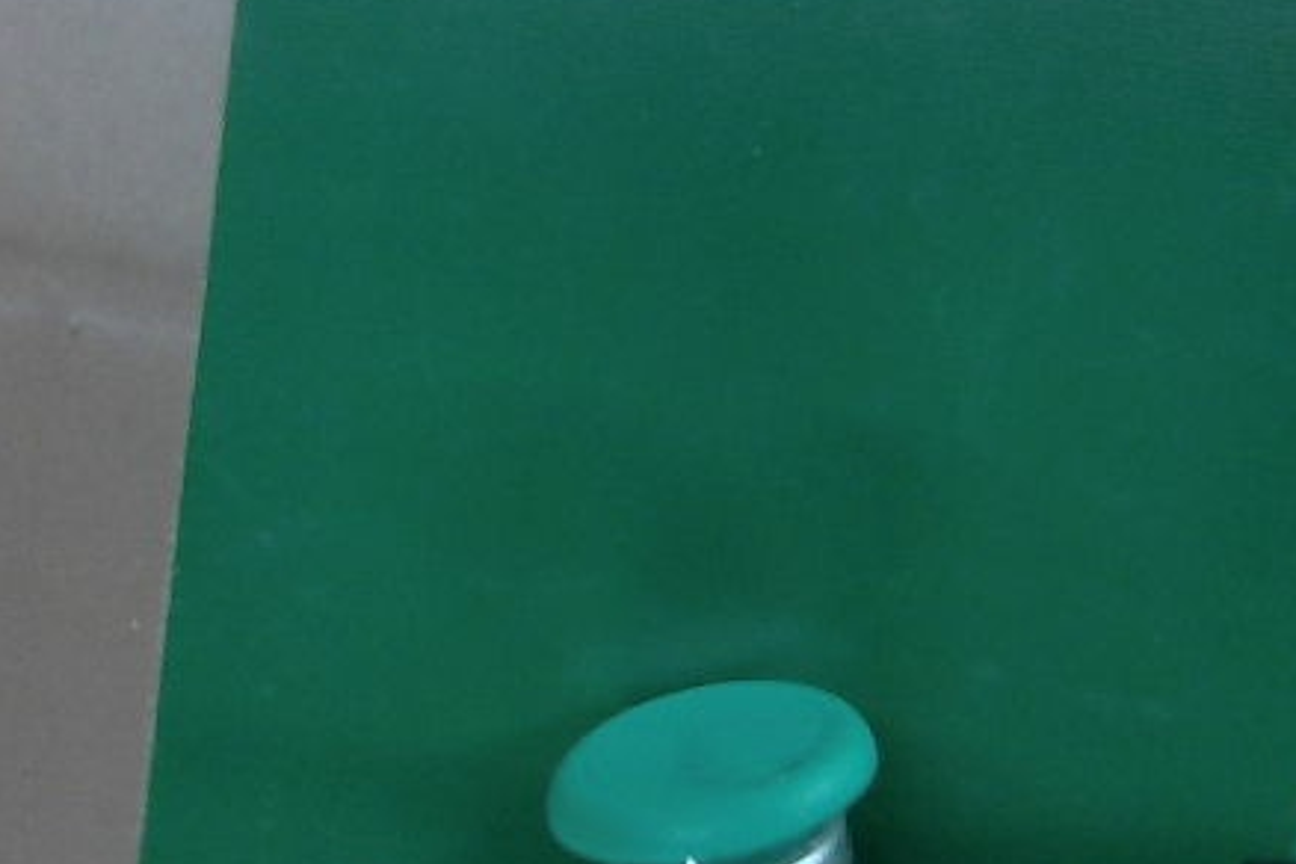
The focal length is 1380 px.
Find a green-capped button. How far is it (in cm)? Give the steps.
Position in the image: (699, 782)
Endpoints: (547, 812), (874, 758)
Apparent size = √((874 − 547)² + (812 − 758)²) = 331 px
Actual size ≈ 3.9 cm
Depth = focal length × actual size / apparent size = 1380 × 3.9 / 331 = 16.3 cm
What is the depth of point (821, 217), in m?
0.17
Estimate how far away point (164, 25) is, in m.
0.24
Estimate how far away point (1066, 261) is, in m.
0.17
